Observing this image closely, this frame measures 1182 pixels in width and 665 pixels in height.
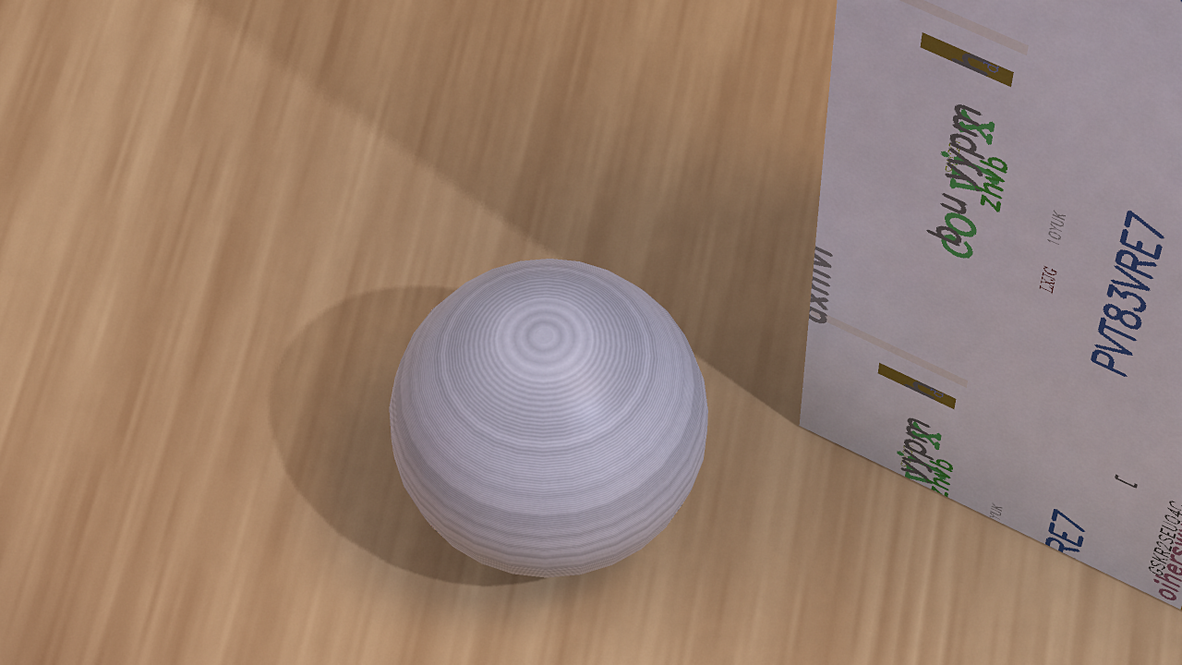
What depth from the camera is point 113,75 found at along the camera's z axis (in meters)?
0.61

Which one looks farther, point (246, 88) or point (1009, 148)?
point (246, 88)

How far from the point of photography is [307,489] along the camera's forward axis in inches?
22.20

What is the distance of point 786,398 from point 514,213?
0.07 meters

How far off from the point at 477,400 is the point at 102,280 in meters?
0.11

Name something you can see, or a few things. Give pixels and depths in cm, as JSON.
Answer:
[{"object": "ball", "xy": [548, 418], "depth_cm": 51.0}]

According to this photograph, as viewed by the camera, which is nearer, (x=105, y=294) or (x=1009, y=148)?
(x=1009, y=148)

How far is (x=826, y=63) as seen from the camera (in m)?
0.61

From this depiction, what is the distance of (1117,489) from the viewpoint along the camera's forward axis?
52.6 cm

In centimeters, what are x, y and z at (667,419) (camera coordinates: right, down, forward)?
(1.3, 1.5, 51.9)

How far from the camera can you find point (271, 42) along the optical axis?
0.62 meters

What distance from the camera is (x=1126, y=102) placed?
43.9cm

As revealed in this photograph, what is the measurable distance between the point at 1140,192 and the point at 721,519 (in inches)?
5.21

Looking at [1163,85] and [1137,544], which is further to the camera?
[1137,544]

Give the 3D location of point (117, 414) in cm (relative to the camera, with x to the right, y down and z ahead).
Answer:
(-9.0, 1.6, 57.3)

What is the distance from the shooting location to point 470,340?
51.7 cm

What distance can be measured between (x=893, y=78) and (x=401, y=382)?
11.3 cm

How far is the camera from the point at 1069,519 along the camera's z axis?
543mm
